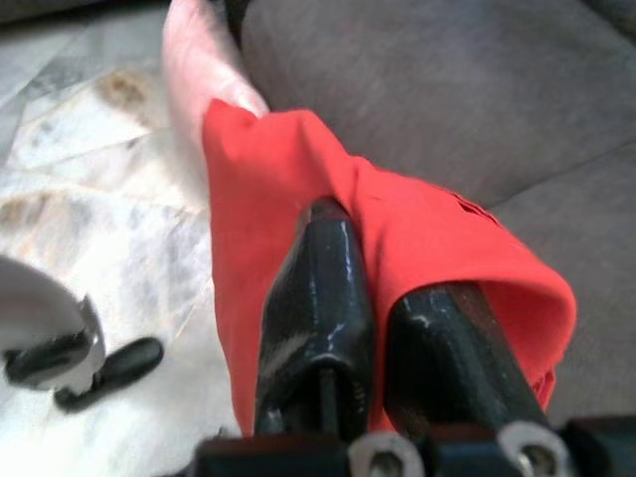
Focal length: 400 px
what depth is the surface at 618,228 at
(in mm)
The depth is 397 mm.

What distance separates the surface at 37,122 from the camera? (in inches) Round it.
Close to 35 in.

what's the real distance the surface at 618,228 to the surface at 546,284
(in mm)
Around 421 mm.

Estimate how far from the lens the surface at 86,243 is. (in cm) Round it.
Around 76 cm.

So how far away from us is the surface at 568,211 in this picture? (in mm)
About 416 mm from the camera.

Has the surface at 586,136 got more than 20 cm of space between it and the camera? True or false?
true

